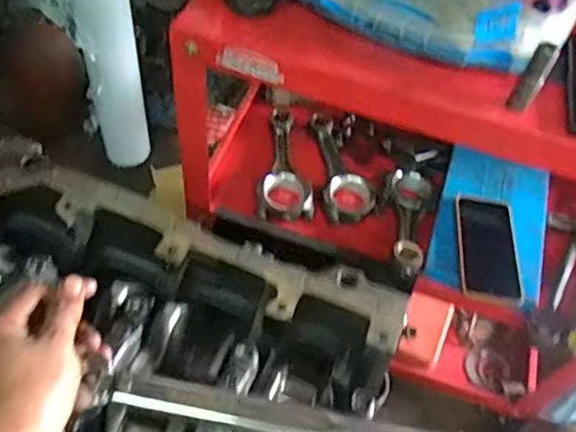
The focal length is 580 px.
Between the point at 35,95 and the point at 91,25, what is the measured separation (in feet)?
1.05

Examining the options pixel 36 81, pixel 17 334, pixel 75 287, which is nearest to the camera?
pixel 17 334

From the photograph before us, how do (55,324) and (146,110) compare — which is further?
(146,110)

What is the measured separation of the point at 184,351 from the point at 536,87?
16.82 inches

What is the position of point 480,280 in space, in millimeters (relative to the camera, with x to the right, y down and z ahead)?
(252, 85, 760)

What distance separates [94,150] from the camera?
1381 millimetres

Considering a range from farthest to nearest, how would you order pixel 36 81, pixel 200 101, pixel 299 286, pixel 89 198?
pixel 36 81 > pixel 200 101 > pixel 89 198 > pixel 299 286

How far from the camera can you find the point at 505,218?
0.82m

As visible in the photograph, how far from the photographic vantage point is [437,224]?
839mm

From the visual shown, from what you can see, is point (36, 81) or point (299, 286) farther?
point (36, 81)

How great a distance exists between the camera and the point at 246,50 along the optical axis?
0.59 metres

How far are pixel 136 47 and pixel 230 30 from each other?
2.048ft

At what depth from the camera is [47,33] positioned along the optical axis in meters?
1.25

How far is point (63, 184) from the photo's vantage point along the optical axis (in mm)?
558

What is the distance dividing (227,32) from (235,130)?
0.34 meters

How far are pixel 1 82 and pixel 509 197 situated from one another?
3.603ft

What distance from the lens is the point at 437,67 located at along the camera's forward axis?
592mm

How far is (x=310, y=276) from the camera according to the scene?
519mm

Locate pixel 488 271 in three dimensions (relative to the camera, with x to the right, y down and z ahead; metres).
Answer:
(0.265, 0.073, 0.766)

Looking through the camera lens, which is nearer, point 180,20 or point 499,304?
point 180,20

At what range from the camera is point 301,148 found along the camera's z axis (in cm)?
103.2

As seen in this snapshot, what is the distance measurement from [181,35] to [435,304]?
71.5cm

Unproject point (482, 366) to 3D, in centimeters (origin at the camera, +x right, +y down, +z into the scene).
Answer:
(37.0, 28.6, 110.3)
